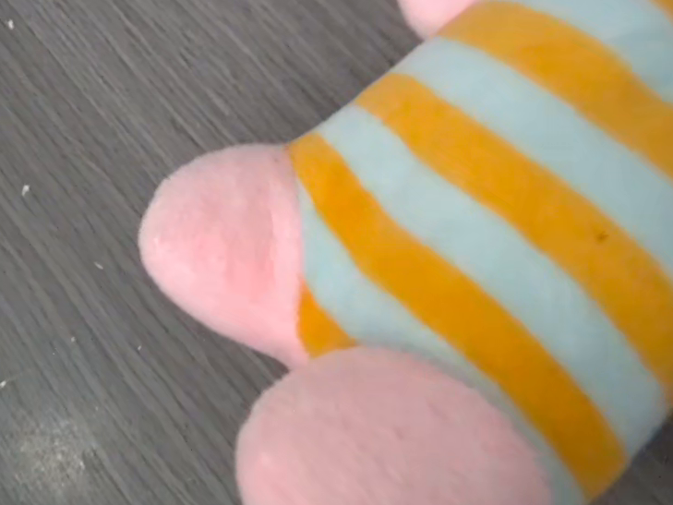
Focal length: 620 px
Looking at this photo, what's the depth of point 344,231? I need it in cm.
Approximately 11.2 cm.

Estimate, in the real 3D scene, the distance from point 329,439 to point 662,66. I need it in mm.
That's roughly 73 mm.

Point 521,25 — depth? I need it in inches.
The depth is 4.5 in.

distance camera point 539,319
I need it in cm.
Roughly 9.8 cm from the viewpoint.

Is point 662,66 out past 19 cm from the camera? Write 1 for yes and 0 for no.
0

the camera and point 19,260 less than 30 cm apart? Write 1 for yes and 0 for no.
1

